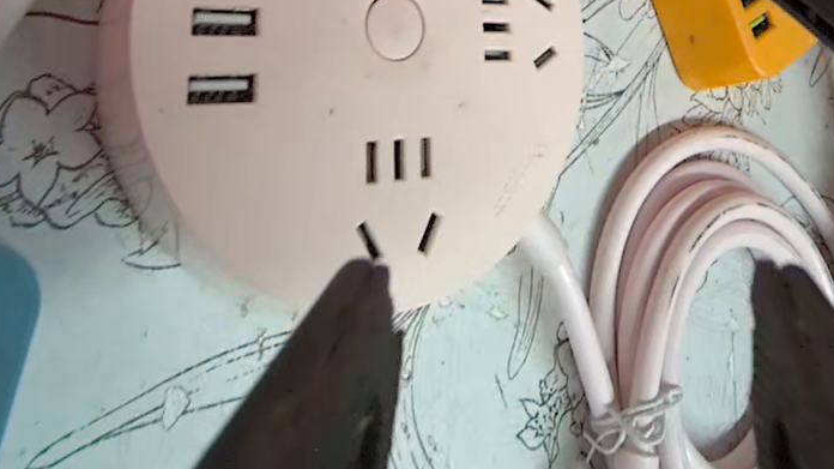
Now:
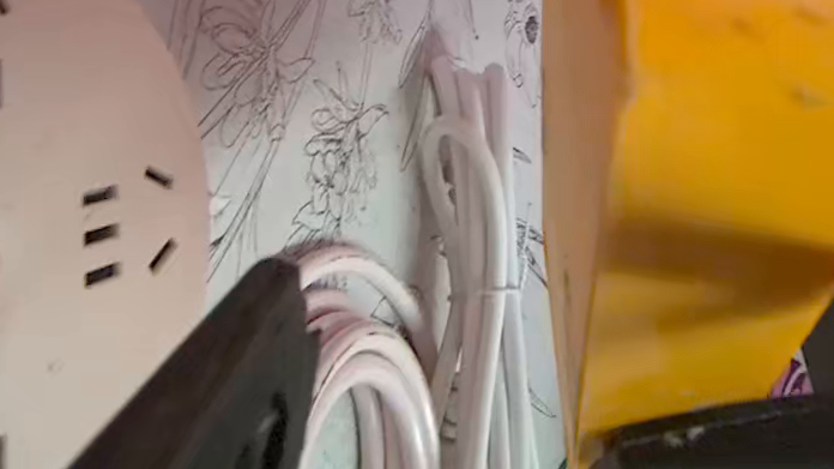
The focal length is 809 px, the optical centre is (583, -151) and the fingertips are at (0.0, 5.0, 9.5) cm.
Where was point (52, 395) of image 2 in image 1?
[461, 124]
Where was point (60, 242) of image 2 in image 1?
[466, 24]
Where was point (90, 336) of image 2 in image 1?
[488, 94]
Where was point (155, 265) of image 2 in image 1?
[538, 62]
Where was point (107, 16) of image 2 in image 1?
out of view
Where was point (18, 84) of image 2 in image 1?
out of view
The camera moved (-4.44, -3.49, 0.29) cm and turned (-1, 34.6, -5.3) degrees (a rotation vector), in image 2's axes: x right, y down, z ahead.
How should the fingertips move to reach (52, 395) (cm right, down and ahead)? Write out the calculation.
Match in image 1: (461, 124)
Lens distortion: small
Without the rotation = (461, 124) rotated by (1, -34.6, 5.3) degrees = (-212, 161)
Shift in x = -212 - 52 = -264 px
Pixels from centre = -212 - 583 = -795 px
Depth = (focal length × move right - pixels from centre × move ahead) / shift = (809 × (-4.44) - (-795) × 0.29) / (-264) = (-3591.96 - (-230.55)) / (-264) = -3361.41 / (-264) = 12.7 cm
Right of the camera ≈ -8.3 cm
Down from the camera ≈ 8.1 cm
From the fingertips = (right, down, depth) - fingertips = (-8.3, 8.1, 12.7) - (0.0, 5.0, 9.5) = (-8.3, 3.1, 3.2) cm
Would the fingertips close on that exact spot? no
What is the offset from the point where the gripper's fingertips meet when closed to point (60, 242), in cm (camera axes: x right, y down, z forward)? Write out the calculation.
Match in image 1: (466, 24)
Lens distortion: small
Without the rotation = (466, 24) rotated by (1, -34.6, 5.3) degrees = (-189, 24)
Shift in x = -189 - 60 = -249 px
Pixels from centre = -189 - 583 = -772 px
Depth = (focal length × move right - pixels from centre × move ahead) / shift = (809 × (-4.44) - (-772) × 0.29) / (-249) = (-3591.96 - (-223.88)) / (-249) = -3368.08 / (-249) = 13.5 cm
Right of the camera ≈ -8.7 cm
Down from the camera ≈ 6.2 cm
From the fingertips = (right, down, depth) - fingertips = (-8.7, 6.2, 13.5) - (0.0, 5.0, 9.5) = (-8.7, 1.2, 4.0) cm
Would the fingertips close on that exact spot? no
